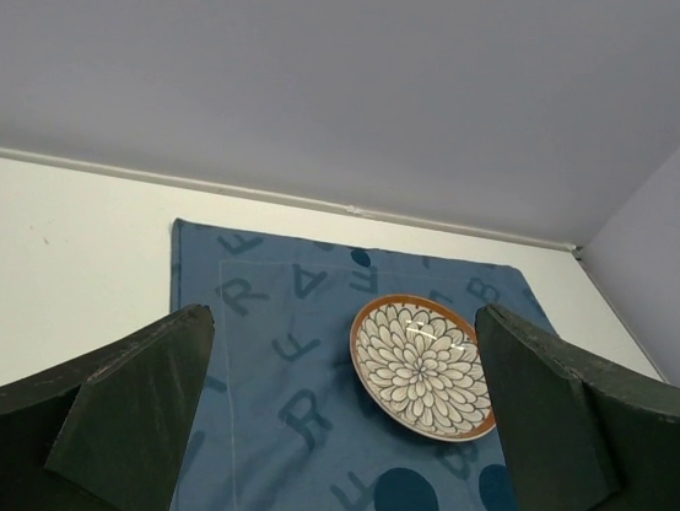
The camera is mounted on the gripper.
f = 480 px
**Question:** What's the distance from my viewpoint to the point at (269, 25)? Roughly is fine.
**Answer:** 59cm

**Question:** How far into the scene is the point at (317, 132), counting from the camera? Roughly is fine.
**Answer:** 70cm

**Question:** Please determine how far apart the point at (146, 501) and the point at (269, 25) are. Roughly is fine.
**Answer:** 59cm

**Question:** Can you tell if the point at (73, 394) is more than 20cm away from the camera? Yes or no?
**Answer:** no

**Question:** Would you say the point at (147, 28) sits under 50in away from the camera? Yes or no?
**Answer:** yes

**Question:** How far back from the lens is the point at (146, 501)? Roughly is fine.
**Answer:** 11cm

